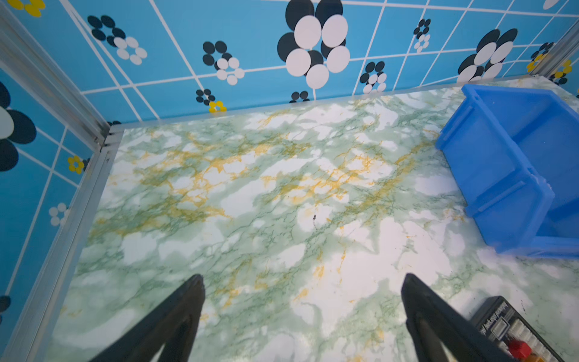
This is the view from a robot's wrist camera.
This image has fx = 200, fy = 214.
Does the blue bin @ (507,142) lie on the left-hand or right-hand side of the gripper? right
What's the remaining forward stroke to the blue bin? 0.192 metres
